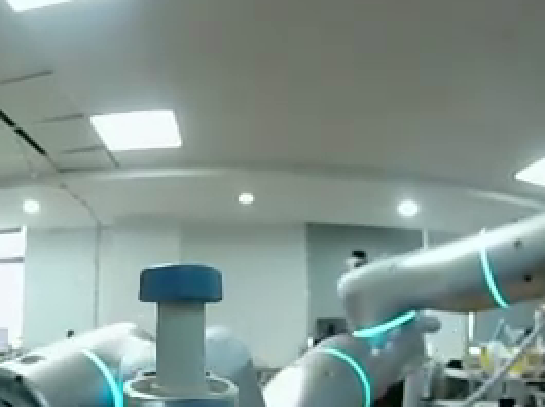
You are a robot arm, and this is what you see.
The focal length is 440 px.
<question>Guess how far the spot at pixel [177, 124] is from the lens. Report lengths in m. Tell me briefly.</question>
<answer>Maybe 3.20 m.</answer>
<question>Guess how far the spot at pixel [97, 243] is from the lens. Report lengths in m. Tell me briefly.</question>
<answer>Maybe 5.18 m.</answer>
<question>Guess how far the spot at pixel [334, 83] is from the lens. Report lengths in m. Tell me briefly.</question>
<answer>Maybe 2.76 m.</answer>
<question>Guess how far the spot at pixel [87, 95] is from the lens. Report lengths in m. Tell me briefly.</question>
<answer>Maybe 2.64 m.</answer>
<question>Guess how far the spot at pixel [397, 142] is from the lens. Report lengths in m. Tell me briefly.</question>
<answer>Maybe 3.57 m.</answer>
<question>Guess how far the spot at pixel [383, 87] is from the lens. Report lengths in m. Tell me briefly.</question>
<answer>Maybe 2.77 m.</answer>
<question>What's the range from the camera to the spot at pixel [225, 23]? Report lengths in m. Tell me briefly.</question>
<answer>It's roughly 2.15 m from the lens.</answer>
